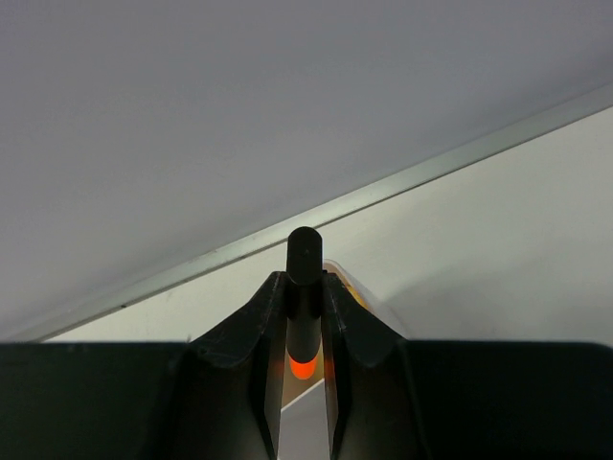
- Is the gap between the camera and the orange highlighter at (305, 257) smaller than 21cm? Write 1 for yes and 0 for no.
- 1
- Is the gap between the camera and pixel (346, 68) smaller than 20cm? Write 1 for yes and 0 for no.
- 0
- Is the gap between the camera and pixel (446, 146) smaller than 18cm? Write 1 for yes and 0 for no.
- 0
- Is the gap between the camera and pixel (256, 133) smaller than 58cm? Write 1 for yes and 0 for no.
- 1
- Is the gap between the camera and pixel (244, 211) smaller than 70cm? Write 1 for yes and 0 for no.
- 1
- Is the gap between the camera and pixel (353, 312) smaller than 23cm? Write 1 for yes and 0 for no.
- 1
